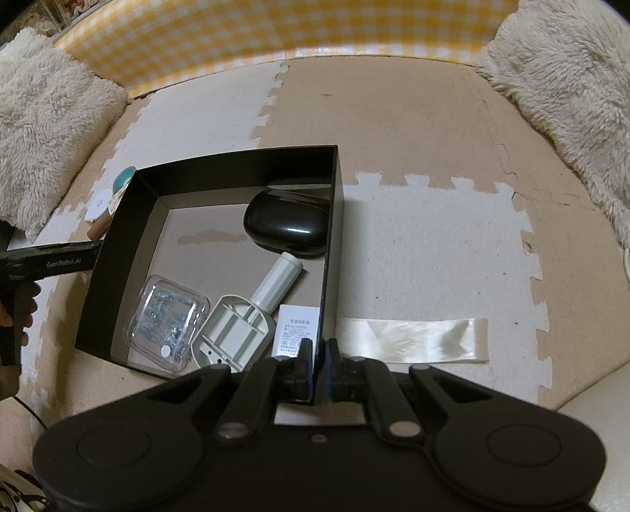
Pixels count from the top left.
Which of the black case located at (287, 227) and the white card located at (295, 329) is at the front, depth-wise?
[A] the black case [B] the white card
[B] the white card
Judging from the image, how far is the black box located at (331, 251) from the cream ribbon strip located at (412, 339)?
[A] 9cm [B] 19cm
[A] 9cm
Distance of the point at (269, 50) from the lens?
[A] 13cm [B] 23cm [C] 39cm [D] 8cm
[C] 39cm
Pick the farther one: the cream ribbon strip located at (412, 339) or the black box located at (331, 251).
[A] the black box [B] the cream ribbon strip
[B] the cream ribbon strip
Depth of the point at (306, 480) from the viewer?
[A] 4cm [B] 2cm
[A] 4cm
